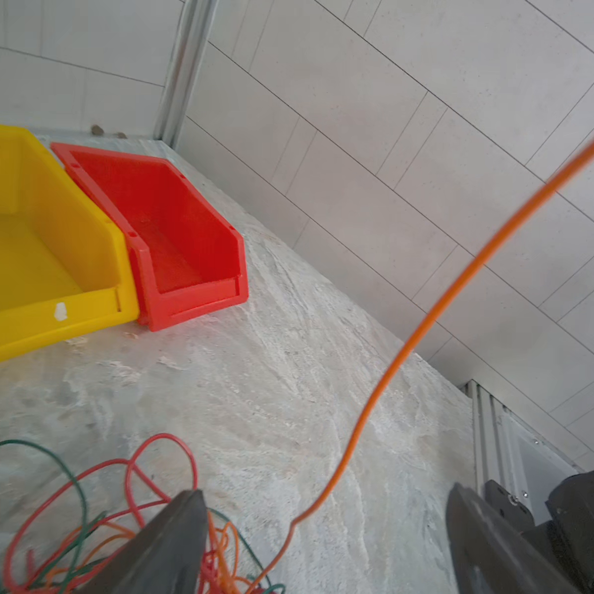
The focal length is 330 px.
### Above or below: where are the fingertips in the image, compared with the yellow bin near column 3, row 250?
below

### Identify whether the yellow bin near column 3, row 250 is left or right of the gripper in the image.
left

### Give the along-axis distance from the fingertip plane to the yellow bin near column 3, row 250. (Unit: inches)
8.5

